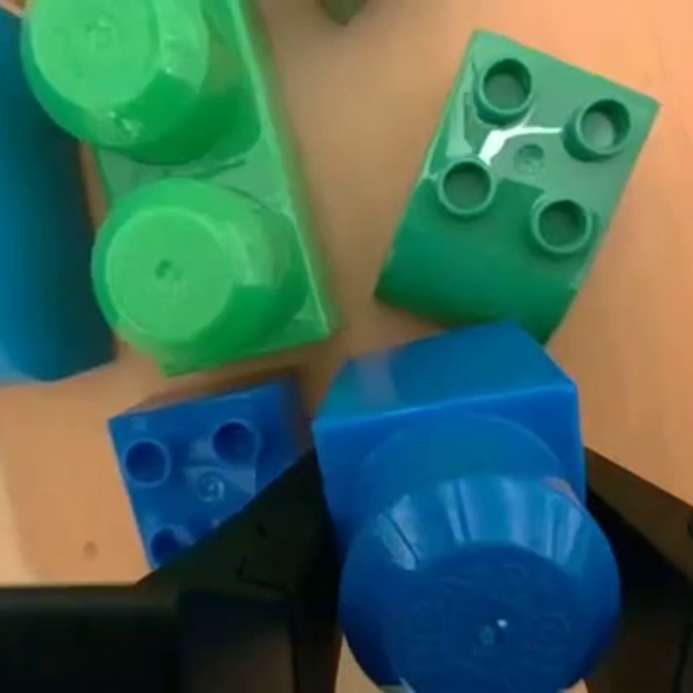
If a point cloud filter discards everything nearer than a cutoff distance, which of the blue brick at x=466, y=507 or the dark green brick at x=520, y=189 could survive while the other is cut?
=> the dark green brick
Suppose someone at the camera is told the blue brick at x=466, y=507 is leftward of the light green brick at x=174, y=193. Were they told the truth?
=> no
If the light green brick at x=174, y=193 rolls and bumps the blue brick at x=466, y=507, does the blue brick at x=466, y=507 get pushed left or right as the camera sees it?
=> right
If you were aiming the camera, would you swing it left or right to put the dark green brick at x=520, y=189 dead centre?
=> right
